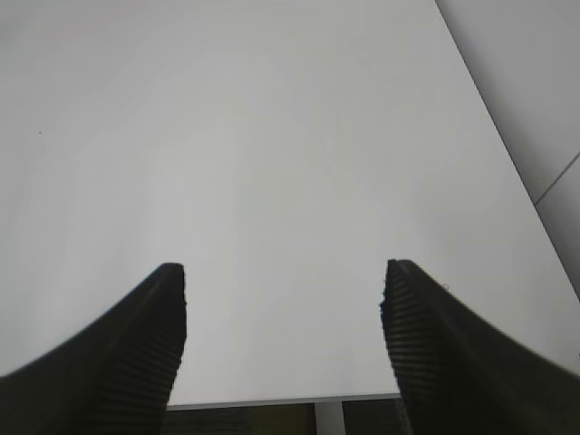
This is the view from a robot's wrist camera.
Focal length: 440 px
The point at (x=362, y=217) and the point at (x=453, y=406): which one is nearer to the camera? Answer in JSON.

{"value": "point at (x=453, y=406)"}

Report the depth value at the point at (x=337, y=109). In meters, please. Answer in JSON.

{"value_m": 0.510}

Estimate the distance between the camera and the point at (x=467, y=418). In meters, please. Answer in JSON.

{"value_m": 0.073}

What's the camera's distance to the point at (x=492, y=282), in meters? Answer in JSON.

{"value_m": 0.393}

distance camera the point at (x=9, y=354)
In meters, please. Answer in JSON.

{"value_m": 0.323}

